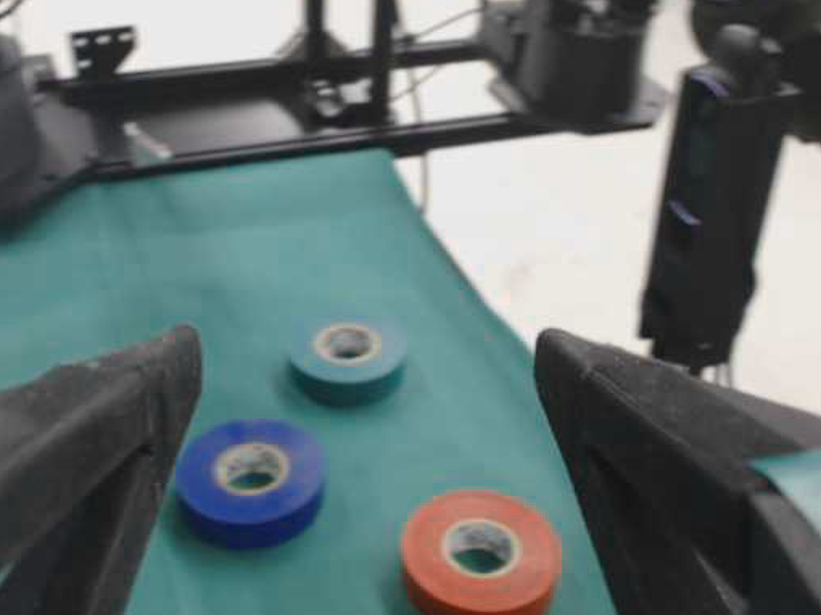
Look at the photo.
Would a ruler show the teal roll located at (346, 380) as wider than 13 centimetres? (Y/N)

N

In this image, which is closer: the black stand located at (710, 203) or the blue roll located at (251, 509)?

The black stand is nearer.

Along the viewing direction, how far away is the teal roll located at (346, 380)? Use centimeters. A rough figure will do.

About 58 centimetres from the camera.

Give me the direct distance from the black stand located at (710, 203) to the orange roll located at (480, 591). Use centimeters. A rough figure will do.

My estimate is 20 centimetres.

